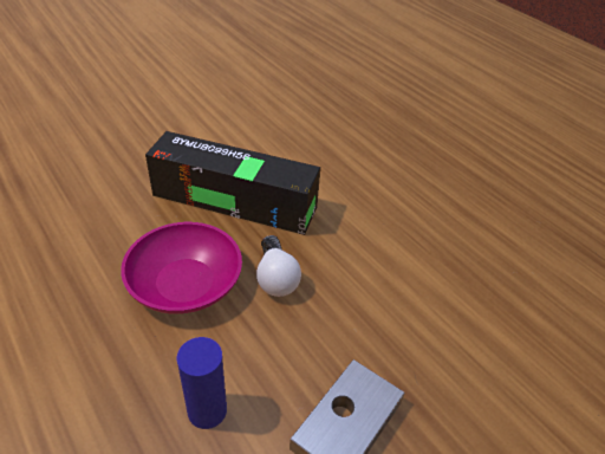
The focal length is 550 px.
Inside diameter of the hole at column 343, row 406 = 1.3 cm
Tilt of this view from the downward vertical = 46 degrees
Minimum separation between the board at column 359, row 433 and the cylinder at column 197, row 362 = 4.2 cm
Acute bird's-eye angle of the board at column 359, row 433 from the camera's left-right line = 53 degrees
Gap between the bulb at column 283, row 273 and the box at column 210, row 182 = 2.6 cm
